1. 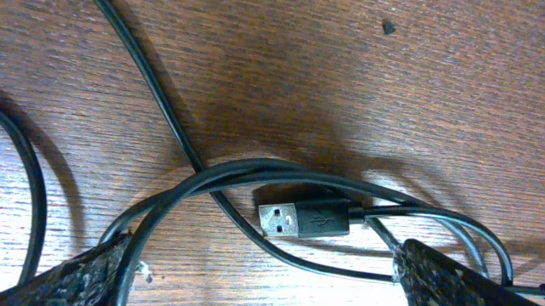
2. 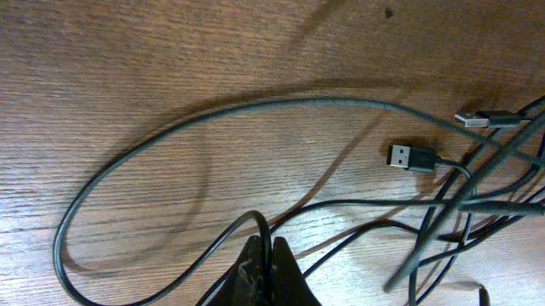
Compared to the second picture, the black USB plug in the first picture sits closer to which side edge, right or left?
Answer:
left
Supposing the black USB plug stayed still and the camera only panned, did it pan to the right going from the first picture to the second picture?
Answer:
no
